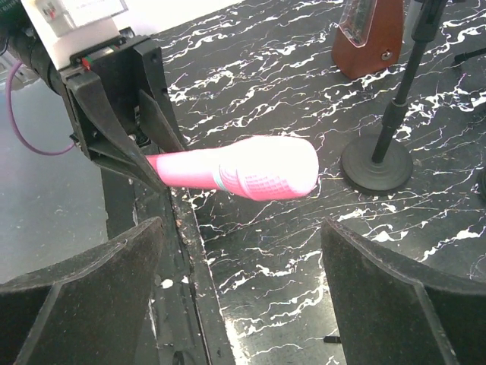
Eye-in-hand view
Question: Side offset from my fingertips to the pink microphone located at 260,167, in centimetres?
Answer: 1.2cm right

Question: Under 20cm from my fingertips to the round-base stand located at 373,179?
Answer: nope

Question: How much farther forward along the gripper's pointing direction is the pink microphone than the fingertips, in centimetres?
Answer: 4.9cm

